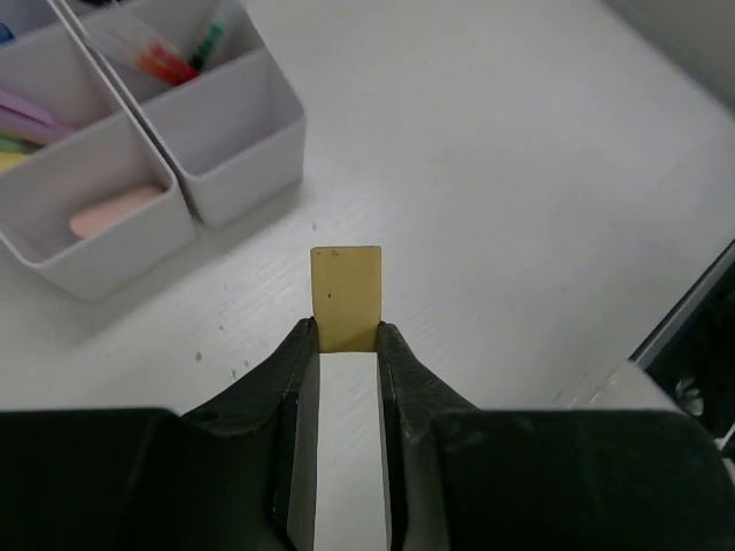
point (640, 327)–point (304, 250) distance (cm): 28.1
spatial distance point (365, 425) to point (306, 474) (cm): 21.7
point (306, 474) compared to point (304, 250), nearer: point (306, 474)
depth at point (40, 381) (cm): 28.5
point (640, 327) distance from viewpoint (cm): 36.8
straight-line distance point (40, 381) to point (335, 480) (cm): 20.0
closer: point (505, 36) or point (365, 425): point (365, 425)
depth at point (335, 480) (cm): 29.2
